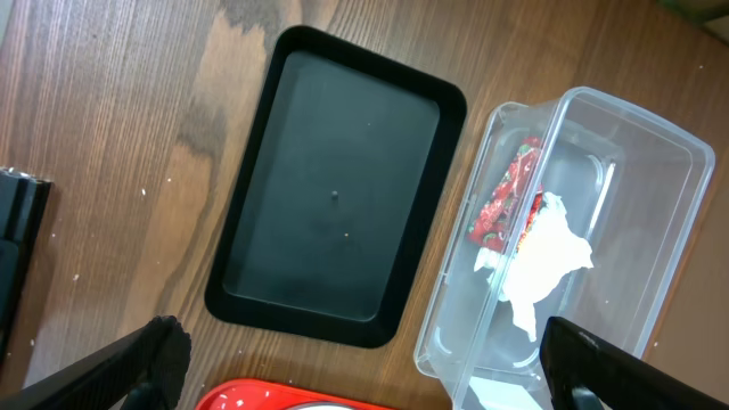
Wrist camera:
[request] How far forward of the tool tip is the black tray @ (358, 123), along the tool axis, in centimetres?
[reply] 30.2 cm
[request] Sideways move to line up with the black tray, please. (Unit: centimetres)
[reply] 0.8 cm to the left
